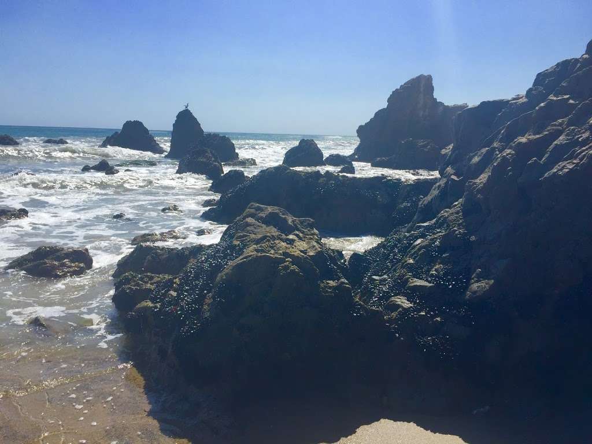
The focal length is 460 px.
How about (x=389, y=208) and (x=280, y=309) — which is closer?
(x=280, y=309)

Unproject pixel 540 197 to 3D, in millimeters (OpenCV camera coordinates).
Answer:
(4468, -448, 8391)

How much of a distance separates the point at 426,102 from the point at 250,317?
42.7m

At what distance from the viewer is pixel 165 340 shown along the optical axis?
324 inches

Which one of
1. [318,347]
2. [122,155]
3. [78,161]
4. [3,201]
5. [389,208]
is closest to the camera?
[318,347]

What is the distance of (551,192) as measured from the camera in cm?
821

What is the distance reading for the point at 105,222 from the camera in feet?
63.0

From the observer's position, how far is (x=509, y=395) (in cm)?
718

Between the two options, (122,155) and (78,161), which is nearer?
(78,161)

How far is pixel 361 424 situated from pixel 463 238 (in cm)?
458

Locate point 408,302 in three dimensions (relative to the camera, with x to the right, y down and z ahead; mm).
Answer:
(2064, 1469, 8438)

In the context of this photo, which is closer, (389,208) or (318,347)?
(318,347)

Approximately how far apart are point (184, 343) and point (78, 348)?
8.53 ft

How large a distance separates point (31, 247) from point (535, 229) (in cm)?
1469

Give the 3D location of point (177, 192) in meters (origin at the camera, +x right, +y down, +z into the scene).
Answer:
(-7.33, -1.81, 28.50)

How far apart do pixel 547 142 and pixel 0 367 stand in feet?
36.4

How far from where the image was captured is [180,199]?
84.4 ft

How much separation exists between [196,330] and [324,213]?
1093cm

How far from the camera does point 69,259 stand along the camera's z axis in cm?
1295

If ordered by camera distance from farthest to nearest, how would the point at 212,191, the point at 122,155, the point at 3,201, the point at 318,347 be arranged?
the point at 122,155, the point at 212,191, the point at 3,201, the point at 318,347

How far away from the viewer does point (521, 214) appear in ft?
28.3

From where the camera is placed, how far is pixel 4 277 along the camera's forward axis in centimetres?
1227

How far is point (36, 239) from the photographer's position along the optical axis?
16.2 m
